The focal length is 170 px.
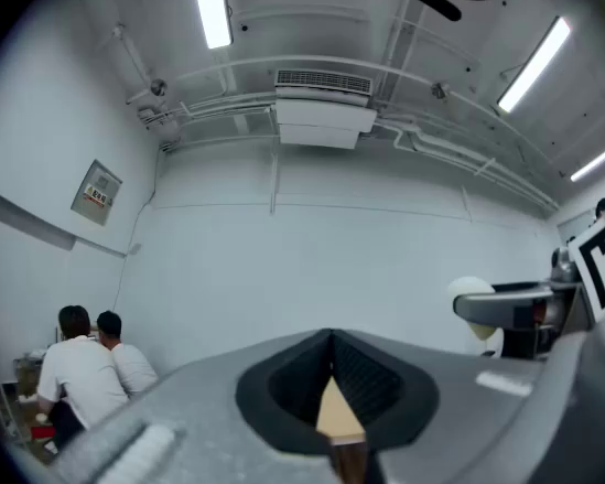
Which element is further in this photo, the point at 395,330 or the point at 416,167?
the point at 416,167

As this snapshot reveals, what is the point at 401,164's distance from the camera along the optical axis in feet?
5.94

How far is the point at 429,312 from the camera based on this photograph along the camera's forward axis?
1.26 m

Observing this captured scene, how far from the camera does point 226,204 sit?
167.0 centimetres

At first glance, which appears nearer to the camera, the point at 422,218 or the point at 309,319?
the point at 309,319

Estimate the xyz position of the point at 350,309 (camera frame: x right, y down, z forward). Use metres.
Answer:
(0.407, 0.578, 1.318)

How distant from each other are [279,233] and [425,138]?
5.738 ft

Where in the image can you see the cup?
(470, 284)

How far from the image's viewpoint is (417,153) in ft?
6.17

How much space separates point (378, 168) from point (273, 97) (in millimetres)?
1395

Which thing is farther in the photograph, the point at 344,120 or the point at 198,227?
the point at 198,227

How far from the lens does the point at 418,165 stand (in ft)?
5.93

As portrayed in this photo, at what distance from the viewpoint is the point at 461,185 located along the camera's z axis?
172.4 cm

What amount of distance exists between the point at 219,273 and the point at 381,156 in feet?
7.46

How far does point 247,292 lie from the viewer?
4.568ft

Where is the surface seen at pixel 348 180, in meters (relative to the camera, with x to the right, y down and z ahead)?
(0.499, -0.688, 1.736)

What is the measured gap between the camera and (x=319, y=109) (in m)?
1.29

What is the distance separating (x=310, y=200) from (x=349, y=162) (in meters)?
0.72
